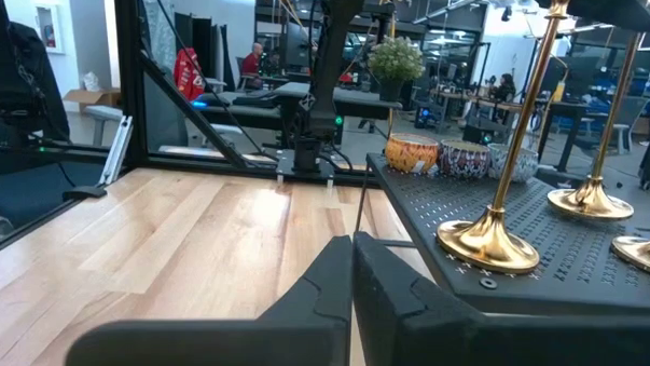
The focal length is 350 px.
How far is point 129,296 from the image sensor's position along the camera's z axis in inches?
14.13

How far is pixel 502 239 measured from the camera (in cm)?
23.6

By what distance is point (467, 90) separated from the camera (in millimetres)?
3970

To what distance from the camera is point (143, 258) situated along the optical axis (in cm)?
42.7

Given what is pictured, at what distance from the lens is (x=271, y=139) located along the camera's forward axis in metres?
1.304

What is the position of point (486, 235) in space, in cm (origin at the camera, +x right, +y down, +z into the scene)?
(11.0, 3.6, 23.6)

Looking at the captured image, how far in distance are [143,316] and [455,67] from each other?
4291 millimetres

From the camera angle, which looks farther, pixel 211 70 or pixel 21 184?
pixel 211 70

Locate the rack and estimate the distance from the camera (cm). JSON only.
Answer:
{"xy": [539, 260], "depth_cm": 23.2}

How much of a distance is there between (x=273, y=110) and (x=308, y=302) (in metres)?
1.330

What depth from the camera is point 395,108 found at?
127.1cm

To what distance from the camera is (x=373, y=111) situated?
1.276 metres

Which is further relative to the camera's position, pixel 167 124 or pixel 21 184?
pixel 167 124

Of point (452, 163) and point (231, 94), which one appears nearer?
point (452, 163)

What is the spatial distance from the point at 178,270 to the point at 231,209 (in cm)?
18.4

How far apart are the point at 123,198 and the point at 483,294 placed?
1.935 ft

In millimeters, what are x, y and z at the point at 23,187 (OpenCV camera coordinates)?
(-540, 8, 618)

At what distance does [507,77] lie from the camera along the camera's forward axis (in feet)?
12.334
